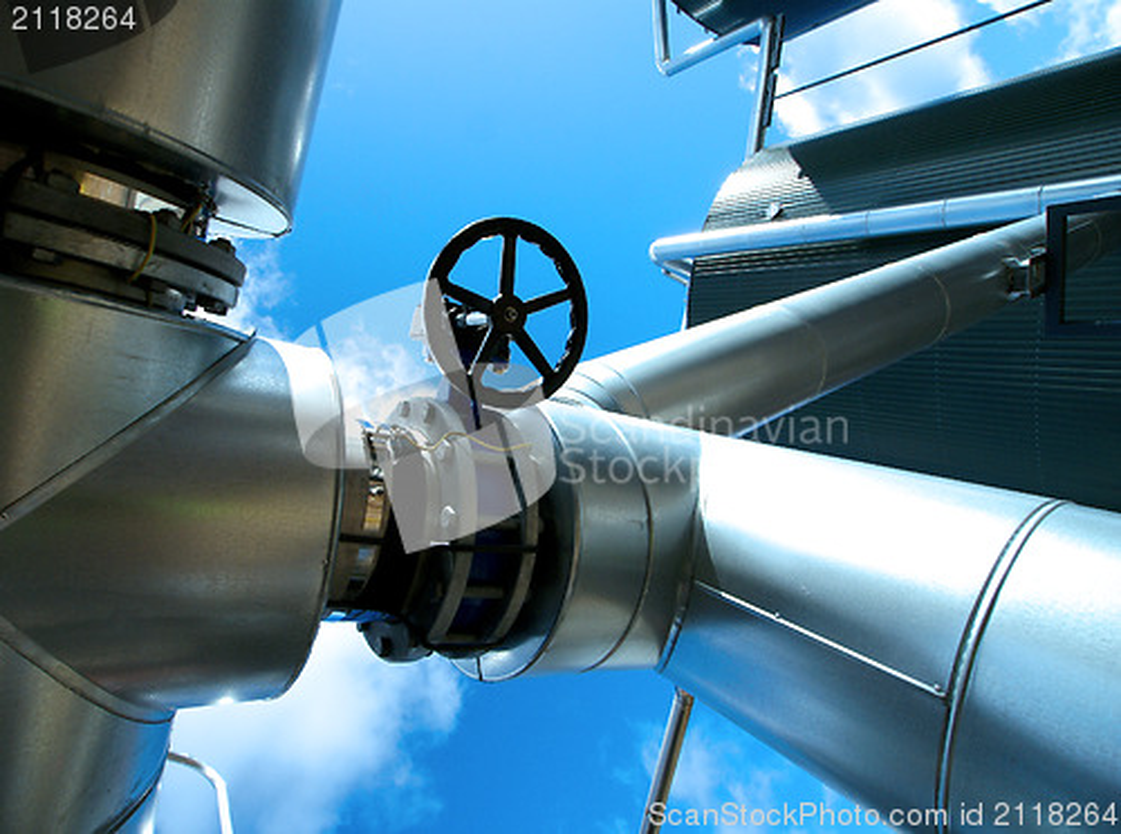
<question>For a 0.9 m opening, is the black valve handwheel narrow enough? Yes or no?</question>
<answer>yes</answer>
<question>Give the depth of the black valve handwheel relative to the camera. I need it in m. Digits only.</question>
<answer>2.0</answer>
